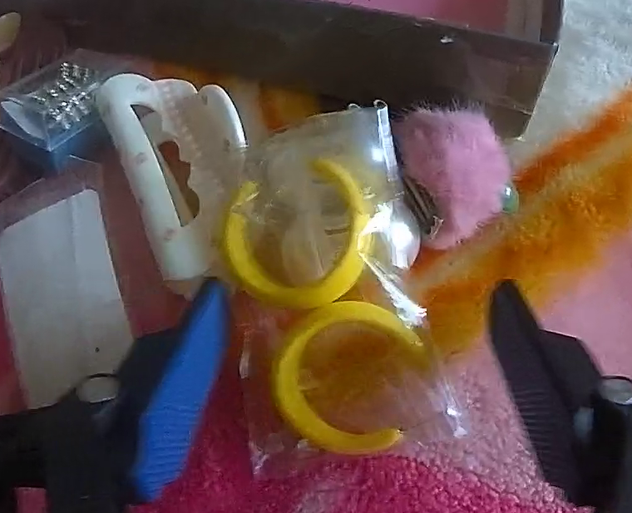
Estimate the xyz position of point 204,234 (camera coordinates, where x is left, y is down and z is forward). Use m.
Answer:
(0.029, -0.005, 0.130)

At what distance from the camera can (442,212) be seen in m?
0.130

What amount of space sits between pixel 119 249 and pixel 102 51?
0.333 ft

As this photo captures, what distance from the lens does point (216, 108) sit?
5.45 inches

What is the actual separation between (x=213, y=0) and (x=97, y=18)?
59 mm

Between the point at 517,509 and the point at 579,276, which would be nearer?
the point at 517,509

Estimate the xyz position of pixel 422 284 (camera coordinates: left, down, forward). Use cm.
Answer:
(-2.9, 0.8, 14.2)

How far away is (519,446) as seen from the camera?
0.382 feet

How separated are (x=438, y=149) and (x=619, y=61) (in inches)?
4.73

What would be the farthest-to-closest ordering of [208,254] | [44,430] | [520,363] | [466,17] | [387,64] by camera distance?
[466,17], [387,64], [208,254], [520,363], [44,430]

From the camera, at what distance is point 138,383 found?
8.5cm

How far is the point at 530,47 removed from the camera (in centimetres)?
12.6

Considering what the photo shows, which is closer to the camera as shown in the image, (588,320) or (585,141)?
(588,320)

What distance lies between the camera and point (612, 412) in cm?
7.0

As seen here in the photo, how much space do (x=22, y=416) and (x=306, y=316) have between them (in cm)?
6.5

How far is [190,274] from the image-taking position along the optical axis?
0.414 ft

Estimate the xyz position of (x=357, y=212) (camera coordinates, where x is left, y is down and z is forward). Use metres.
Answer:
(-0.009, -0.010, 0.115)

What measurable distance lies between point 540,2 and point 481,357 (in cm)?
13.5

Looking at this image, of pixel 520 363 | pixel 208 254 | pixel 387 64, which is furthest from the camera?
pixel 387 64

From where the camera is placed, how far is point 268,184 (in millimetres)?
127

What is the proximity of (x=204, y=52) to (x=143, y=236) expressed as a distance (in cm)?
7.4

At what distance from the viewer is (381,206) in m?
0.123
